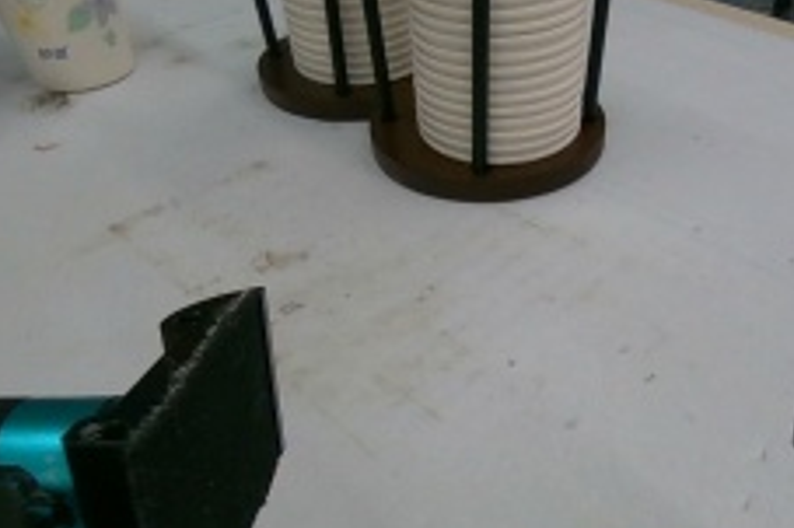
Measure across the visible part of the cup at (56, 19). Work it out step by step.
Physical size ≈ 5.9 cm
Edges: (5, 31), (121, 4)
Apparent size = √((121 - 5)² + (31 - 4)²) = 119 px
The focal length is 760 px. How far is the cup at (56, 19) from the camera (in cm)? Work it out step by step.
Depth = focal length × physical size / apparent size = 760 × 5.9 / 119 = 37.7 cm
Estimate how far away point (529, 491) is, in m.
0.212
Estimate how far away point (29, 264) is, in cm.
29.6
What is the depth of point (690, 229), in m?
0.302
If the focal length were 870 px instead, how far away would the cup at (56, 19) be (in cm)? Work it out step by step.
Depth = focal length × physical size / apparent size = 870 × 5.9 / 119 = 43.1 cm
